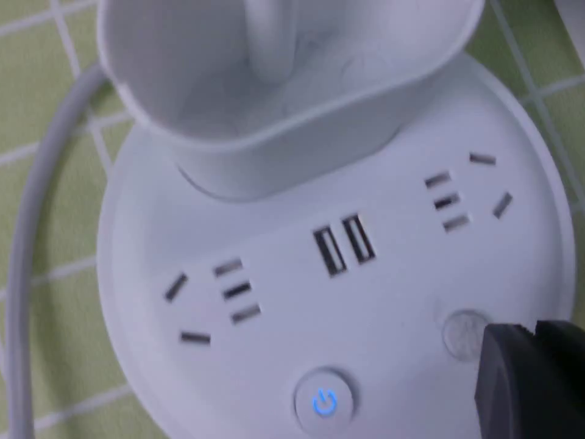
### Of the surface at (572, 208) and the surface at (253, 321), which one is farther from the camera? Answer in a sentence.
Of the surface at (253, 321) and the surface at (572, 208), the one farther from the camera is the surface at (572, 208).

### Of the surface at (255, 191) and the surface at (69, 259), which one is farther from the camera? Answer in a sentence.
Of the surface at (69, 259) and the surface at (255, 191), the one farther from the camera is the surface at (69, 259).

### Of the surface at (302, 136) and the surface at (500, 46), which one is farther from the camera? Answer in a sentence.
Of the surface at (500, 46) and the surface at (302, 136), the one farther from the camera is the surface at (500, 46).

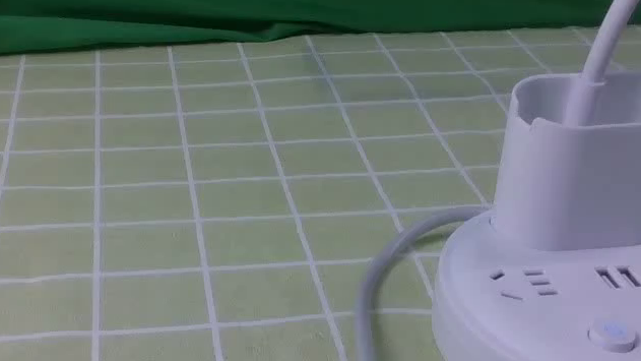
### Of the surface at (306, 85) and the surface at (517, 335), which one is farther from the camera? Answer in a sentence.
Of the surface at (517, 335) and the surface at (306, 85), the one farther from the camera is the surface at (306, 85).

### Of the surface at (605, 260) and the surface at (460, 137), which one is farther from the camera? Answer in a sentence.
Of the surface at (460, 137) and the surface at (605, 260), the one farther from the camera is the surface at (460, 137).

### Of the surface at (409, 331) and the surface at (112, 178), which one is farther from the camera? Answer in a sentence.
Of the surface at (112, 178) and the surface at (409, 331), the one farther from the camera is the surface at (112, 178).

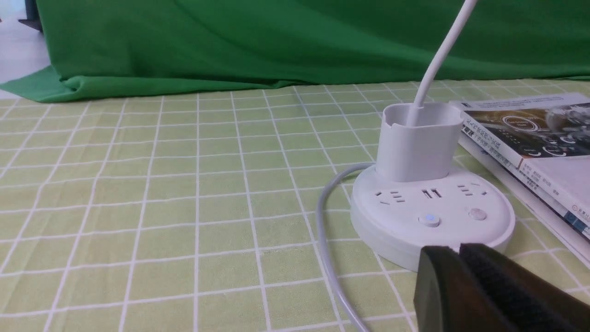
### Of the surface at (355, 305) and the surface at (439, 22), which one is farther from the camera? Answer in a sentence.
Of the surface at (439, 22) and the surface at (355, 305), the one farther from the camera is the surface at (439, 22).

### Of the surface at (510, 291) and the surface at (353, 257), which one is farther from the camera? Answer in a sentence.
Of the surface at (353, 257) and the surface at (510, 291), the one farther from the camera is the surface at (353, 257).

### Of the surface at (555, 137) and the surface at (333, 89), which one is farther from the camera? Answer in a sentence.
Of the surface at (333, 89) and the surface at (555, 137), the one farther from the camera is the surface at (333, 89).

